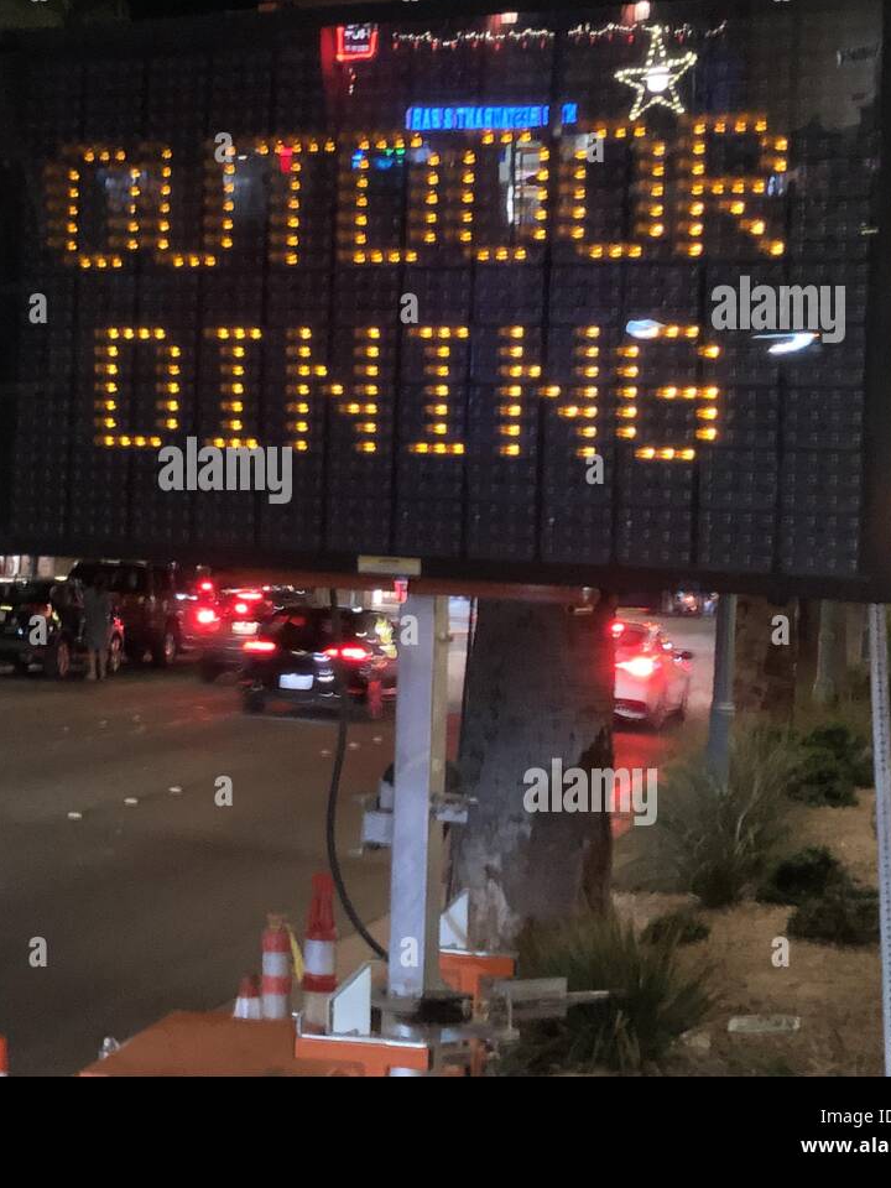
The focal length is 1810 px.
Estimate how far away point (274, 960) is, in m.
6.023
